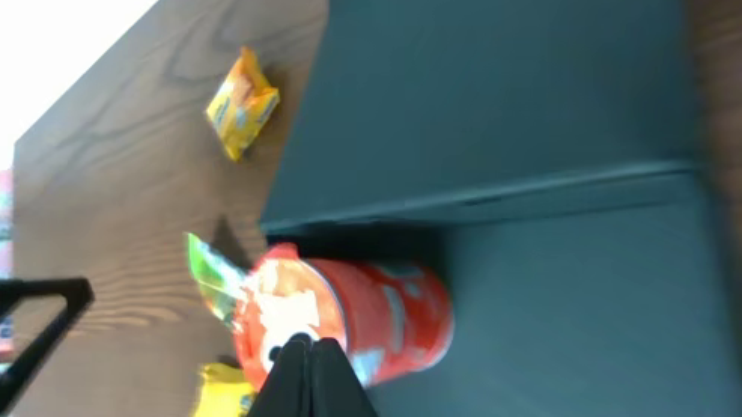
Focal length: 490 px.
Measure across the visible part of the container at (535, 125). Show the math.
Physical size ~ 20.7 cm
Edge pixels: (268, 200), (715, 200)
Size in the image = 715 - 268 = 447 px
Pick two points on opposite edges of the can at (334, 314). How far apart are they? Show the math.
Physical size ~ 11.9 cm
Edge pixels: (235, 317), (451, 311)
Size in the image = sqrt((451 - 235)**2 + (317 - 311)**2) = 216 px
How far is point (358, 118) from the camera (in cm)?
26.7
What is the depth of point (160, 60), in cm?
52.9
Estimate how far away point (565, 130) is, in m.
0.177
